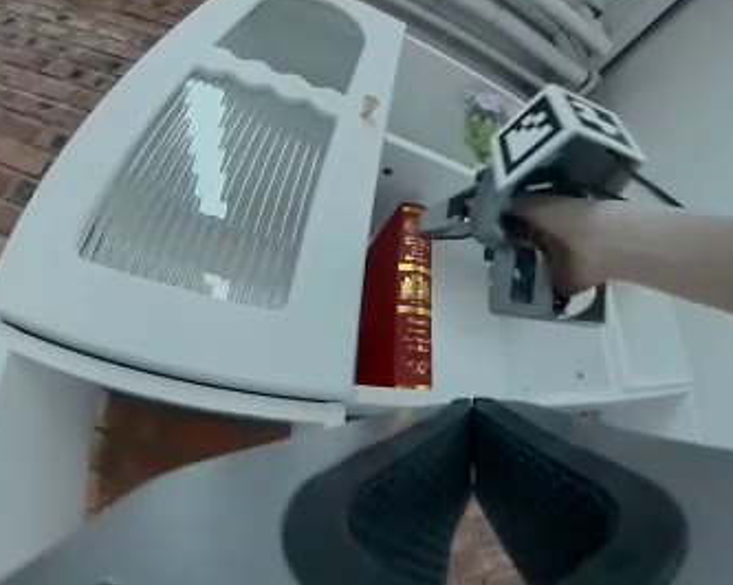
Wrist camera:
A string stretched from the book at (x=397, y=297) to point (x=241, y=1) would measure 479mm.
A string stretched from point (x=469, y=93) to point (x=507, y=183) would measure 523mm.
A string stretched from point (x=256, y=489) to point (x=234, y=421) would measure 498mm.
